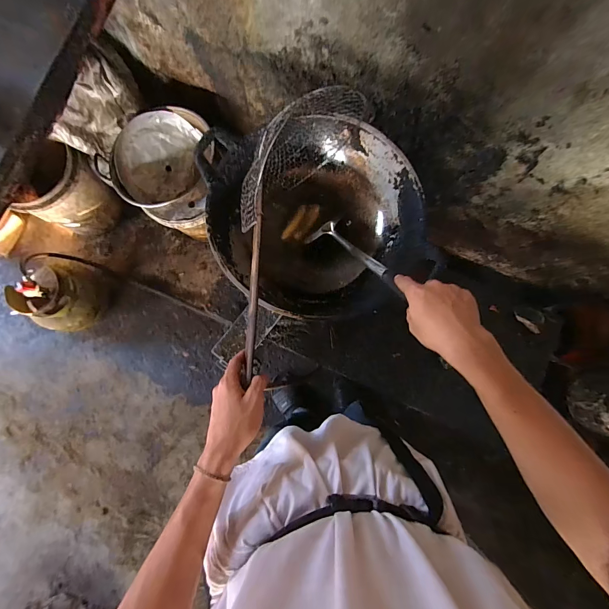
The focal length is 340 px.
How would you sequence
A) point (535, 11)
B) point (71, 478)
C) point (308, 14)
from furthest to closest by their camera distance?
point (71, 478) → point (308, 14) → point (535, 11)

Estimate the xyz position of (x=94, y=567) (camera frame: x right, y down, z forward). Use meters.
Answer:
(-0.878, 1.095, 1.412)

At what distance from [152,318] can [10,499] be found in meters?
1.00

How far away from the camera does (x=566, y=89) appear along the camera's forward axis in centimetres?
67.1

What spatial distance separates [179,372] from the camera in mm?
1486

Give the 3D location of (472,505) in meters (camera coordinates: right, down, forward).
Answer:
(0.720, 0.861, 1.447)

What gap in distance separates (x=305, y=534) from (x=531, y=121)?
3.062ft

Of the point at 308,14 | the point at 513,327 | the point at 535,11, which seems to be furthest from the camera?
the point at 513,327

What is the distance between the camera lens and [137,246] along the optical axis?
1.61 metres

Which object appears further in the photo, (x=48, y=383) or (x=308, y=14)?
(x=48, y=383)

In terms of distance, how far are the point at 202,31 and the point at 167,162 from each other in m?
0.41

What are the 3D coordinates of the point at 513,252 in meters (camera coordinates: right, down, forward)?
(0.881, -0.220, 1.423)

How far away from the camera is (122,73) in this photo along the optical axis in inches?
43.47

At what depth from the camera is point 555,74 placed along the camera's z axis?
2.128 feet

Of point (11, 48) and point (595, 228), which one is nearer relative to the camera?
point (11, 48)

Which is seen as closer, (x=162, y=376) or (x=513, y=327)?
(x=513, y=327)

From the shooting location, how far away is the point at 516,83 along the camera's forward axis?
0.69m

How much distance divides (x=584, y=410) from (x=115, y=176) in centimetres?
220.0

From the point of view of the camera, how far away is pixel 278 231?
0.81 m

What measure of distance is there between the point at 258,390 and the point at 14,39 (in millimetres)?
1059

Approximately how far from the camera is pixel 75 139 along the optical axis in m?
1.16

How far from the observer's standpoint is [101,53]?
1034 mm

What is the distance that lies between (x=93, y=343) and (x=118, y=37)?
47.38 inches
